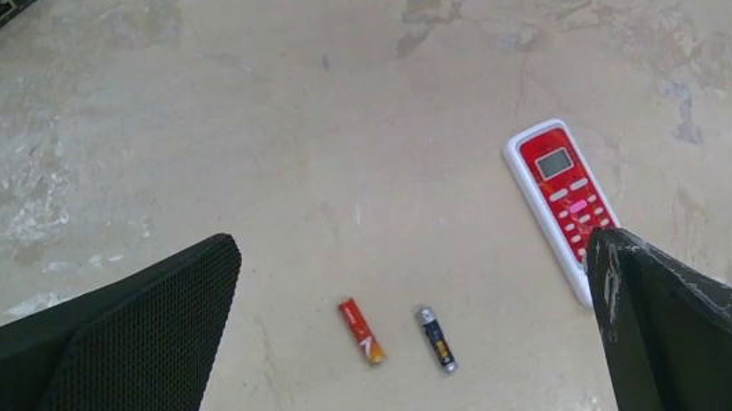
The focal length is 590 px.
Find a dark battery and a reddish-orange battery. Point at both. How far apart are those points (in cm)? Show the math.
Dark battery: pixel (431, 329), depth: about 37.6 cm
Reddish-orange battery: pixel (350, 311), depth: about 36.4 cm
Offset in the image plane: about 5.2 cm
Depth offset = 37.6 - 36.4 = 1.2 cm
Total distance = sqrt(offset in the image plane^2 + depth offset^2) = sqrt(5.2^2 + 1.2^2) = 5.3 cm
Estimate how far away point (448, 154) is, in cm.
42.2
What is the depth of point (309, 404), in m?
0.349
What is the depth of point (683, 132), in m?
0.492
